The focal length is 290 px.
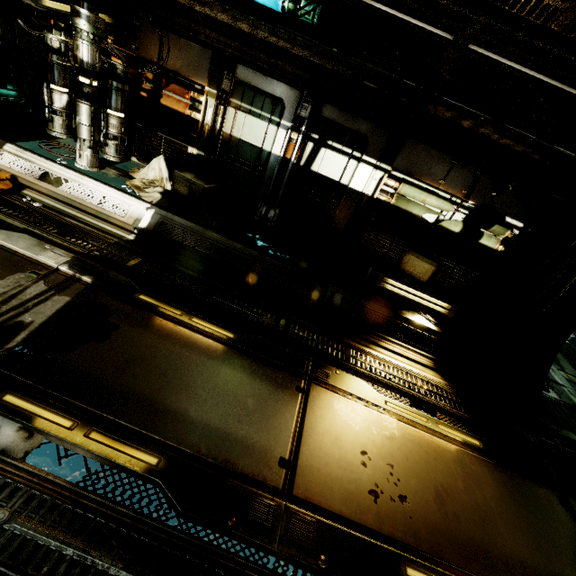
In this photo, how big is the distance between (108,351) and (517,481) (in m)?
5.14

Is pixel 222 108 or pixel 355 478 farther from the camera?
pixel 222 108

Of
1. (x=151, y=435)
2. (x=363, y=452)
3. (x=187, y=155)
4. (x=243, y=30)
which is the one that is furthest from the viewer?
(x=187, y=155)

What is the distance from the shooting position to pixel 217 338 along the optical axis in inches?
149

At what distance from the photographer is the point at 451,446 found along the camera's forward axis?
3.70 m

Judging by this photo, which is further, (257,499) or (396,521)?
(396,521)

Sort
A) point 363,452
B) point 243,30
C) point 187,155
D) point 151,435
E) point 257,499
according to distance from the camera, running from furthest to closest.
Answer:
point 187,155
point 243,30
point 363,452
point 151,435
point 257,499

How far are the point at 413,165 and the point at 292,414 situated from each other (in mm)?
5203

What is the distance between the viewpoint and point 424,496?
119 inches

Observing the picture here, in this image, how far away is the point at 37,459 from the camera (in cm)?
411

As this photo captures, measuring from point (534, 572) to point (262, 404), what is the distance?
120 inches

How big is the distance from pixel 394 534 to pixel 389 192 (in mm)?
5663

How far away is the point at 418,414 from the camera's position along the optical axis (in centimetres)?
390

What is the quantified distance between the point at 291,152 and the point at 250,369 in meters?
4.48

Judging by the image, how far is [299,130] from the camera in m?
5.65

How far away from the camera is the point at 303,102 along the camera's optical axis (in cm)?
549

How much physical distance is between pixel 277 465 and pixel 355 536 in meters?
0.85

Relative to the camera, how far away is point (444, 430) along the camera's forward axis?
383 cm

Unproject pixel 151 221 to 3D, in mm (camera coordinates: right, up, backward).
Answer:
(-2458, 1192, -5191)

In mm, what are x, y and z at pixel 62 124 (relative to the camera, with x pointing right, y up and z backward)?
(-4110, 2978, -5250)

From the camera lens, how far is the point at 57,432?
2291 millimetres

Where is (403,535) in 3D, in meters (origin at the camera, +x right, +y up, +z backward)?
(1.06, -2.26, -2.63)

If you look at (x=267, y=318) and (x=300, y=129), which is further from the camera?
(x=300, y=129)
